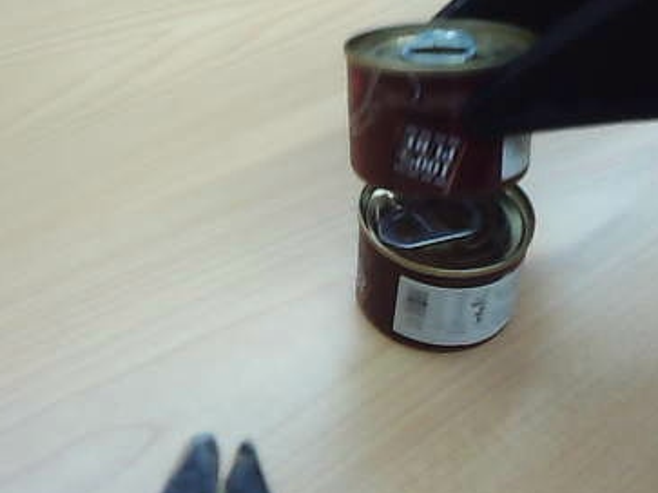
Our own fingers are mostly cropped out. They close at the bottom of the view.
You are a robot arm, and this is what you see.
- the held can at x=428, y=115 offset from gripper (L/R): right by 4 centimeters
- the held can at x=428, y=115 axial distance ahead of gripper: 13 centimeters
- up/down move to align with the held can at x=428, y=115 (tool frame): down by 2 centimeters
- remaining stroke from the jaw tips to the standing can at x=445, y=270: 13 centimeters
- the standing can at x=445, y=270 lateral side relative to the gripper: right
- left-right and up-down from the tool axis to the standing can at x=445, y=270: right by 5 centimeters and down by 7 centimeters
